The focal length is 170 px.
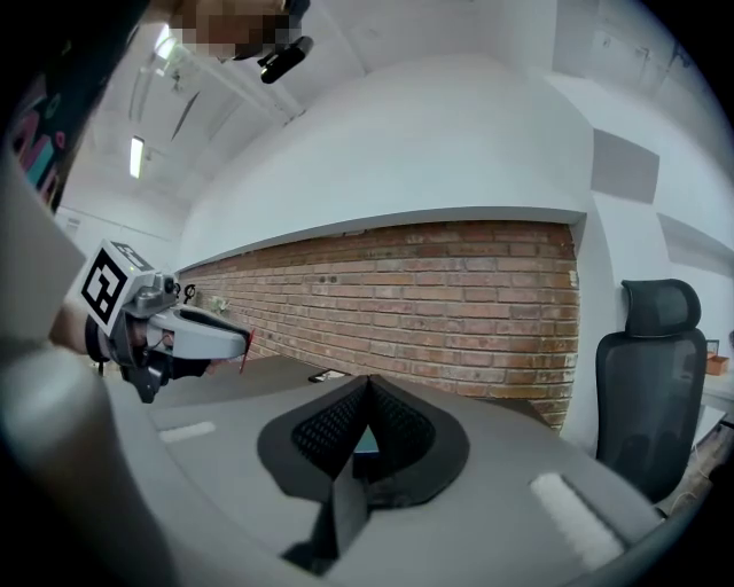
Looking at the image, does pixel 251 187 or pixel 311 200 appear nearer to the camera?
pixel 311 200

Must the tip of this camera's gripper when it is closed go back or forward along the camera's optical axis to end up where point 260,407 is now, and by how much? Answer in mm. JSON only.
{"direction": "back", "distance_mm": 53}

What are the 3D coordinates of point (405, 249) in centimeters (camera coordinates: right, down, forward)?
(14.6, -17.7, 70.1)

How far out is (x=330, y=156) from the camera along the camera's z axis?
77.8 cm

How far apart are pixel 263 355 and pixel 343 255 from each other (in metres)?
0.839

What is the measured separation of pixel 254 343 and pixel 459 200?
1.398 meters

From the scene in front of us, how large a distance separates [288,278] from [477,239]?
3.206 ft

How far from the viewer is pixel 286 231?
0.835m

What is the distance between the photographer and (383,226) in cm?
70.1

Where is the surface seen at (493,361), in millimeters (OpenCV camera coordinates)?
(433, 246, 509)

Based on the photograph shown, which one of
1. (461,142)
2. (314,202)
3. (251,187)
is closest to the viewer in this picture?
(461,142)

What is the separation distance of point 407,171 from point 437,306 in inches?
21.21

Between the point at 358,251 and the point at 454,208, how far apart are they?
44.7 cm

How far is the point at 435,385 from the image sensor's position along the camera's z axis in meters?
0.577

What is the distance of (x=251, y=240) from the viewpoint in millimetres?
989

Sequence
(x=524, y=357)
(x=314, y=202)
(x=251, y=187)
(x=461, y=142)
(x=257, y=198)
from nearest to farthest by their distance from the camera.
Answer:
1. (x=524, y=357)
2. (x=461, y=142)
3. (x=314, y=202)
4. (x=257, y=198)
5. (x=251, y=187)

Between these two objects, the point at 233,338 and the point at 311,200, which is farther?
the point at 311,200

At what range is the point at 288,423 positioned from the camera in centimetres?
4.7

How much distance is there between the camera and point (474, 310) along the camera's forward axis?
1.851 ft

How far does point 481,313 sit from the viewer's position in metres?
0.552

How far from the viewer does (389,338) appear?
2.219ft

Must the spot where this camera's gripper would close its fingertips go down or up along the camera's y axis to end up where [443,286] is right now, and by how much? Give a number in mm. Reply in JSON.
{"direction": "up", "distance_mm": 75}

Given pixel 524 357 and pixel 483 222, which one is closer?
pixel 524 357

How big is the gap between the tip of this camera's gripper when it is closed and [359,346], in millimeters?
643

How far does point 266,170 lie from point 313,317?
1225mm

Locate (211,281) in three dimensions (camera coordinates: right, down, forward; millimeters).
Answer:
(-1795, -117, 1554)

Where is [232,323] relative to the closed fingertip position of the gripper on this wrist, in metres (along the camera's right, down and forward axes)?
(-0.160, -0.014, 0.069)
